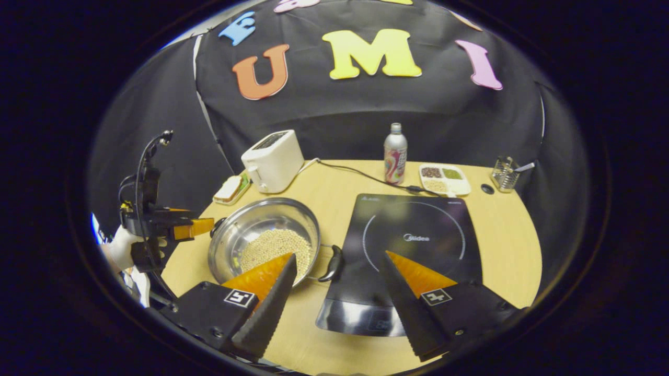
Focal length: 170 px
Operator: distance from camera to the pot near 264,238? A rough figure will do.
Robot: Roughly 38 centimetres.
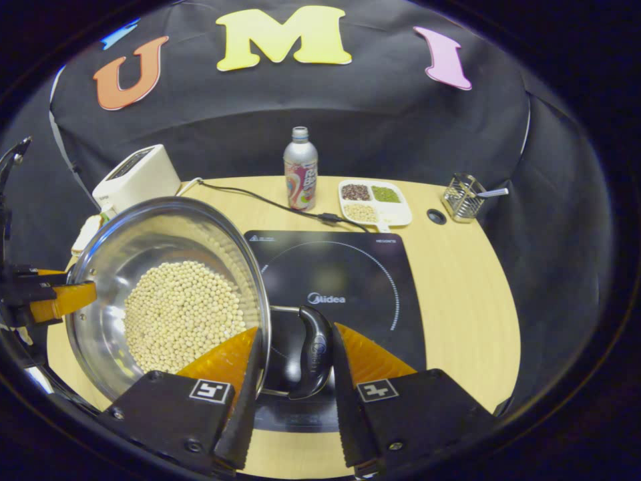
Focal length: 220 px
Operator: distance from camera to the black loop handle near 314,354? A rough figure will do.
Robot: Roughly 12 centimetres.
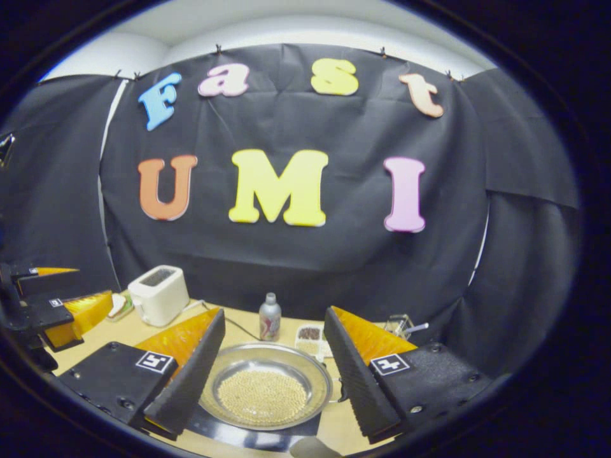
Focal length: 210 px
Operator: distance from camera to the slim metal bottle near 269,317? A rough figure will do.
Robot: Roughly 52 centimetres.
